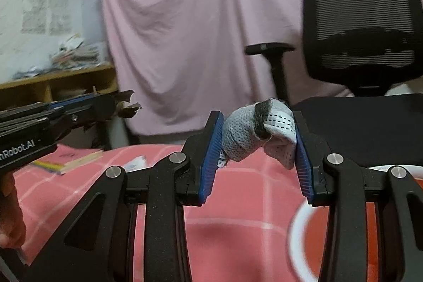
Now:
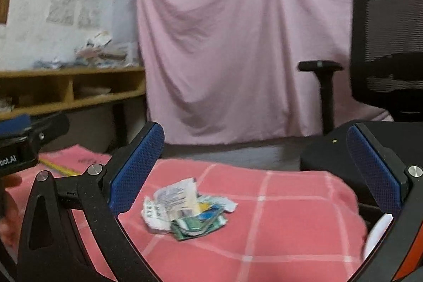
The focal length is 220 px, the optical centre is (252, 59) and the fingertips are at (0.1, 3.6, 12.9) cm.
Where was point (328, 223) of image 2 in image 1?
[256, 193]
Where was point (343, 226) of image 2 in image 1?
[270, 196]
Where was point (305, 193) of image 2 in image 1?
[240, 166]
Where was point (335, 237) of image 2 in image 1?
[259, 206]
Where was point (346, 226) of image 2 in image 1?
[273, 197]
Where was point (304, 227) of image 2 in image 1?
[232, 195]
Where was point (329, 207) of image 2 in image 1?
[259, 178]
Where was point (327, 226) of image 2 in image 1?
[254, 195]
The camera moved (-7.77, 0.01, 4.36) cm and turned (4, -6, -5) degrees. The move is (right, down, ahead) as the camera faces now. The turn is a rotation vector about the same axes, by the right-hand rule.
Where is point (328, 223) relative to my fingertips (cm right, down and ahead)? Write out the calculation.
Same point in image 1: (256, 193)
Lens distortion: too large to triangulate
Estimated depth ≈ 19.6 cm
Right of the camera ≈ 9.1 cm
Down from the camera ≈ 19.5 cm
From the fingertips = (right, down, depth) - fingertips = (9.1, 19.5, 19.6) - (0.1, 3.6, 12.9) = (9.0, 15.9, 6.7) cm
Between the fingers? no
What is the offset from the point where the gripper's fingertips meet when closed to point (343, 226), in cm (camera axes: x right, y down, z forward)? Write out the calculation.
Same point in image 1: (270, 196)
Lens distortion: too large to triangulate
Estimated depth ≈ 18.8 cm
Right of the camera ≈ 10.8 cm
Down from the camera ≈ 20.0 cm
From the fingertips = (right, down, depth) - fingertips = (10.8, 20.0, 18.8) - (0.1, 3.6, 12.9) = (10.7, 16.4, 5.9) cm
Between the fingers? no
